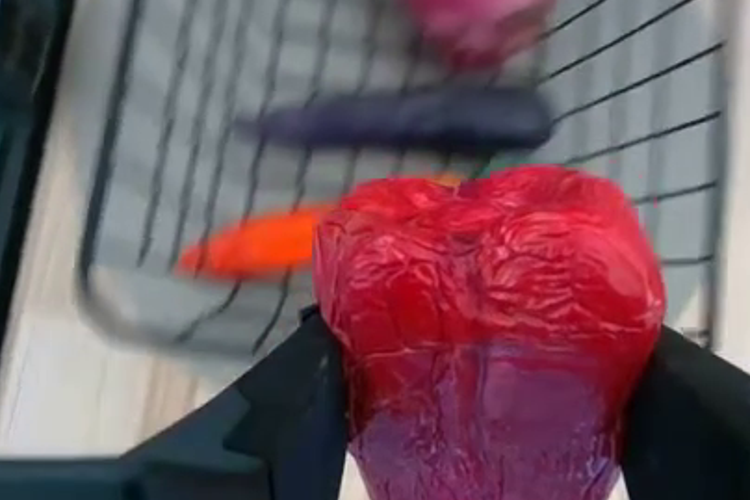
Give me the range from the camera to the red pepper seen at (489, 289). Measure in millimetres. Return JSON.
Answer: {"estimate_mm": 82}
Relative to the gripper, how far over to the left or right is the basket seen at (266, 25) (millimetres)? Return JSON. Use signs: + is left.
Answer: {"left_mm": 84}
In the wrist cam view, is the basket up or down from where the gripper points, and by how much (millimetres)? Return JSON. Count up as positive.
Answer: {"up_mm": 54}
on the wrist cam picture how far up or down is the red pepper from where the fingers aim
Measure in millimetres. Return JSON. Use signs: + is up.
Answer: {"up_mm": 22}
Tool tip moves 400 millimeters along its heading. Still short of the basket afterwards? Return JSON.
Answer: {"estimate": false}
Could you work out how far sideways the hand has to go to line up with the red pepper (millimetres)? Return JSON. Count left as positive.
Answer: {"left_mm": -2}
